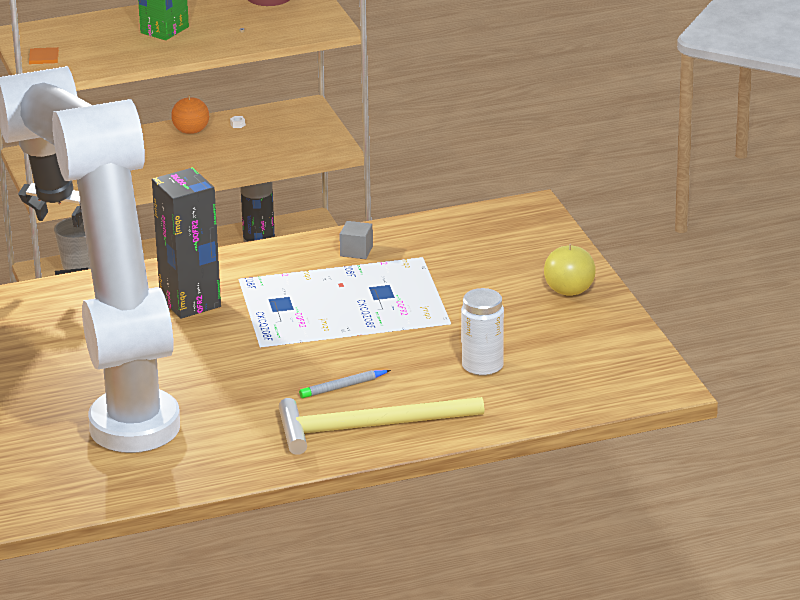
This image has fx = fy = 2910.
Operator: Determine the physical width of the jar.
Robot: 6 cm
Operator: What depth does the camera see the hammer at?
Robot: 420 cm
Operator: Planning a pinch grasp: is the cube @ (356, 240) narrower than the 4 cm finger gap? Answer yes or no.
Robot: no
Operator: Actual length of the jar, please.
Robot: 13 cm
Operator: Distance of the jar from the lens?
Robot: 428 cm
